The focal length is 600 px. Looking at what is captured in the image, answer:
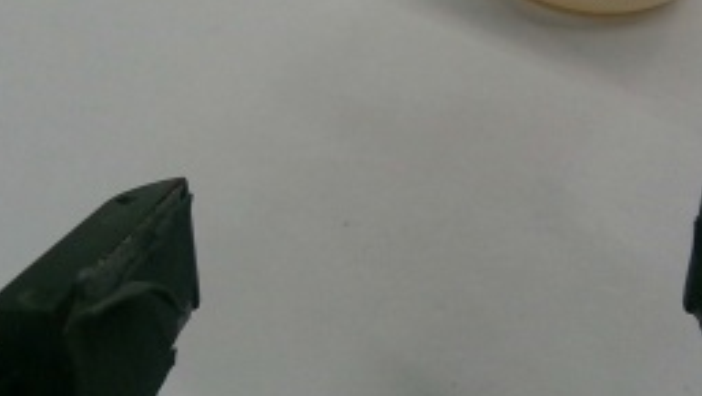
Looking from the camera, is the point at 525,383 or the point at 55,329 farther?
the point at 525,383

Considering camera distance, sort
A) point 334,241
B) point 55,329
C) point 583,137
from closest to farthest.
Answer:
point 55,329, point 334,241, point 583,137

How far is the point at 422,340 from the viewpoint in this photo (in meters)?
0.16

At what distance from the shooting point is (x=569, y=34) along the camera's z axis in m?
0.22

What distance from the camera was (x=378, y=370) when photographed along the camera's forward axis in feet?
0.51

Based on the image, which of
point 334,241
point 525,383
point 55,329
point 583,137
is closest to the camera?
point 55,329

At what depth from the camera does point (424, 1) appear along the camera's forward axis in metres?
0.23

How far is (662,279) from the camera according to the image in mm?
167

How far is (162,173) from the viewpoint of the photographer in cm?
18.9

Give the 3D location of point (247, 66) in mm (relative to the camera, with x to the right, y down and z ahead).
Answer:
(-37, -47, 214)

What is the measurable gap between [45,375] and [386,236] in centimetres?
11.9

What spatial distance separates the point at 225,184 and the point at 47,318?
0.408ft

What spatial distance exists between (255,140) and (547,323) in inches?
4.18

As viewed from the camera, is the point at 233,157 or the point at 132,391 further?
the point at 233,157

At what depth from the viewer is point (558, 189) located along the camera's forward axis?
0.18m

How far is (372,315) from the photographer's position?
0.534ft

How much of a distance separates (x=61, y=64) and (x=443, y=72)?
13.7 cm

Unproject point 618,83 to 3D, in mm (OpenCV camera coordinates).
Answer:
(97, -42, 209)

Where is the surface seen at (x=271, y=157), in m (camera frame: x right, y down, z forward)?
(-0.025, -0.013, 0.193)

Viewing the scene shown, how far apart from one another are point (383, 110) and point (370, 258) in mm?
56

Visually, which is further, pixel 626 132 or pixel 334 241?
pixel 626 132

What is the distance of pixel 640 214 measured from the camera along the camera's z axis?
7.05 inches
